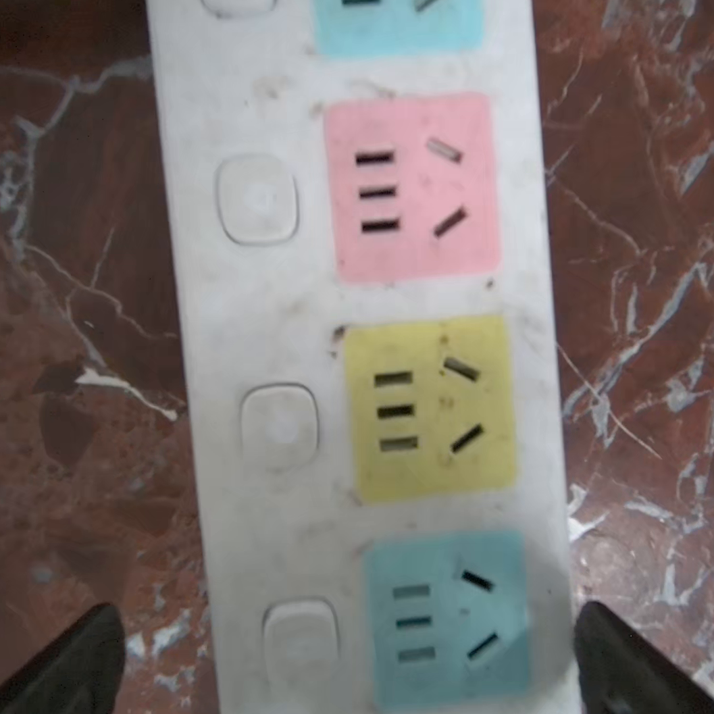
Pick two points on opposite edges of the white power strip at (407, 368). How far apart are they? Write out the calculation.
True size: about 7.6 cm
Edges: (189, 385), (556, 357)
Size in pixels = sqrt((556 - 189)^2 + (385 - 357)^2) = 368 px
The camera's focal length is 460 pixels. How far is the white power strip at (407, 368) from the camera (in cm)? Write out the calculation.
Distance from the camera = focal length * true size / size in pixels = 460 * 7.6 / 368 = 9.5 cm
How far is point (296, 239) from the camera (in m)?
0.091
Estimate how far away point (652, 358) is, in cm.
12.8
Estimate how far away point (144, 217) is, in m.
0.119
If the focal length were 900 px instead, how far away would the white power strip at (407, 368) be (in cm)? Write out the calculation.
Distance from the camera = focal length * true size / size in pixels = 900 * 7.6 / 368 = 18.6 cm
